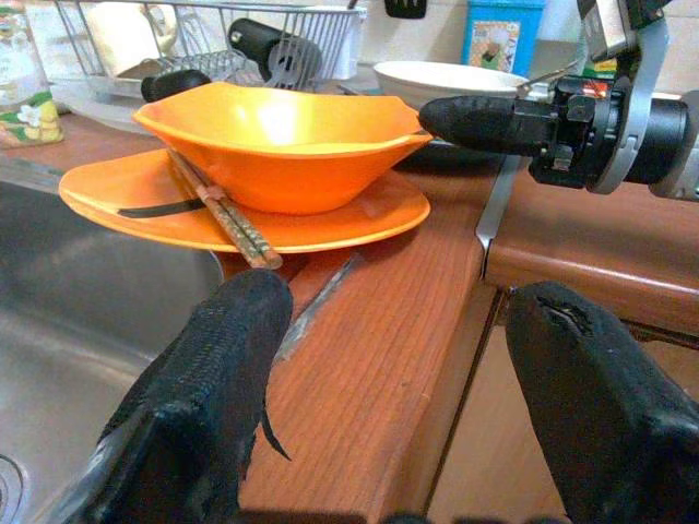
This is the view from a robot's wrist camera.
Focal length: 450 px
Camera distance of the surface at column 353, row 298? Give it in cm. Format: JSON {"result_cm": 23.6}
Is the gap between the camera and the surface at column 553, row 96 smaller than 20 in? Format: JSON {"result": true}
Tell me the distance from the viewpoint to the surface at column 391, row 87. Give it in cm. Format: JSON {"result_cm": 42.5}
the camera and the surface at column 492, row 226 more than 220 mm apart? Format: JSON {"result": true}
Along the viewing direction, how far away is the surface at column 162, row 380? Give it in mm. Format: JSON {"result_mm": 63}
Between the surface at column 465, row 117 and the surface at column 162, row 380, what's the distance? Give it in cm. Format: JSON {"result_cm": 23.1}
